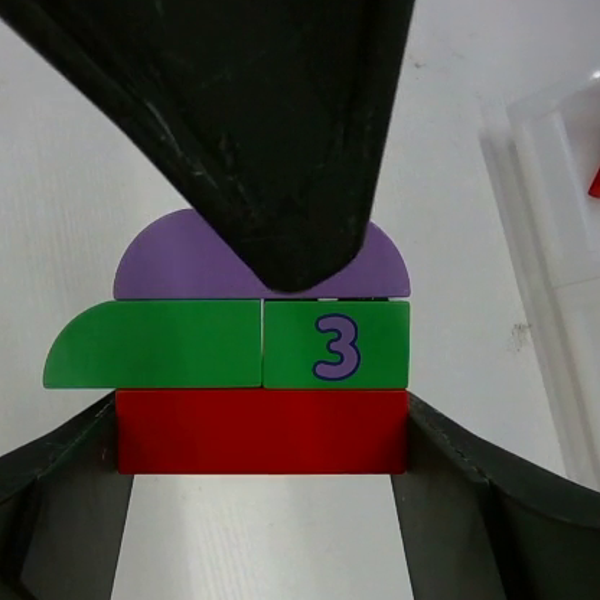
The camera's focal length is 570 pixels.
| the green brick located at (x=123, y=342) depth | 120 millimeters |
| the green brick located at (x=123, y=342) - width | 18 millimeters |
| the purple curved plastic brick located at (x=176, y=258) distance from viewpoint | 119 millimeters |
